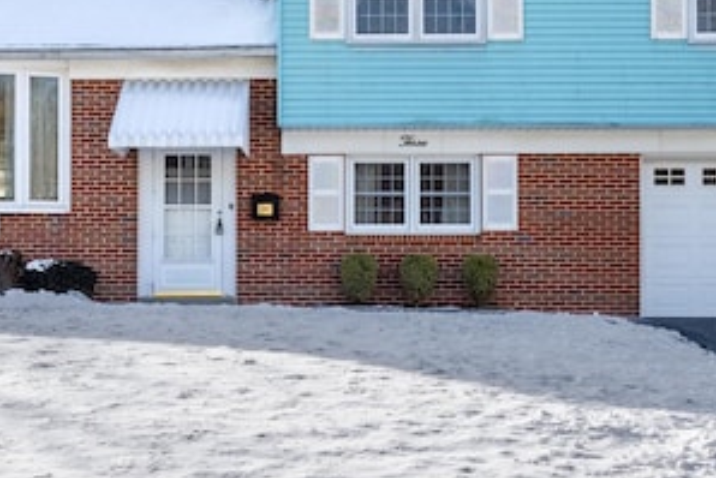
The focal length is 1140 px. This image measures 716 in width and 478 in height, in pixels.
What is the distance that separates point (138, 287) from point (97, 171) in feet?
5.83

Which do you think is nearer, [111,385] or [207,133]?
[111,385]

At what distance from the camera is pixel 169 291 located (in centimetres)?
1656

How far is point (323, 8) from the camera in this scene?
16.2 meters

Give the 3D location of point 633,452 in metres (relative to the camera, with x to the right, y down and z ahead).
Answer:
(1.68, 1.30, 7.05)

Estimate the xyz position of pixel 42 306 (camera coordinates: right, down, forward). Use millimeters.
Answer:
(-3816, 808, 13726)

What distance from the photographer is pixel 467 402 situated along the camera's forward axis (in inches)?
329

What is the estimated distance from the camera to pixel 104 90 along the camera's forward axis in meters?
16.5

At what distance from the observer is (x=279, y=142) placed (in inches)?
648

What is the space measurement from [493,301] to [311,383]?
7796mm

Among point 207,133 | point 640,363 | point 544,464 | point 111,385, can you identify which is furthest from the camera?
point 207,133

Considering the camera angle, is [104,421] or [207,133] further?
[207,133]

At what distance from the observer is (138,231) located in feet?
54.1

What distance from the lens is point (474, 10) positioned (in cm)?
1632

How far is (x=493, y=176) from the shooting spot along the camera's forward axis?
646 inches

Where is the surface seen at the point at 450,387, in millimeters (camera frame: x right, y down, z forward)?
(717, 1153, 8905)

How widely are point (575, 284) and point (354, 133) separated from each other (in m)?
3.86

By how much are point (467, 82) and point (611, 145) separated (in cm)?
227

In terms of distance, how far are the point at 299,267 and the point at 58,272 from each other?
3393 millimetres

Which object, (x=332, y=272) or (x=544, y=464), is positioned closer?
(x=544, y=464)

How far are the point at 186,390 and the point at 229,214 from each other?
8.33 metres

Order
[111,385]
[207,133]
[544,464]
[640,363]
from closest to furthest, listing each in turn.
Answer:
[544,464], [111,385], [640,363], [207,133]

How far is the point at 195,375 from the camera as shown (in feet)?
29.5
